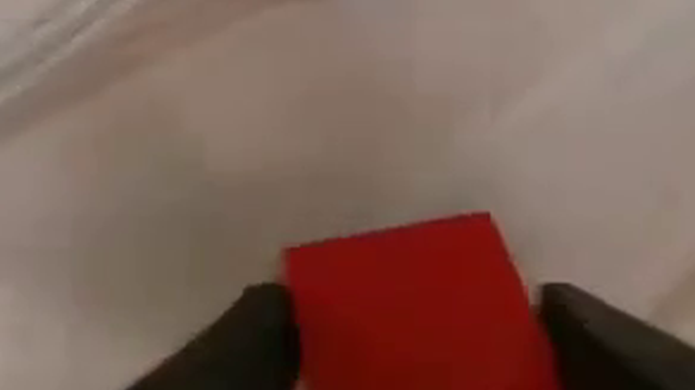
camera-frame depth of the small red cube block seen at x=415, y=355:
94 millimeters
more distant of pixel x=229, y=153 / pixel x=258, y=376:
pixel x=229, y=153
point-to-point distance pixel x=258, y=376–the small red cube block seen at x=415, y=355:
22 millimeters
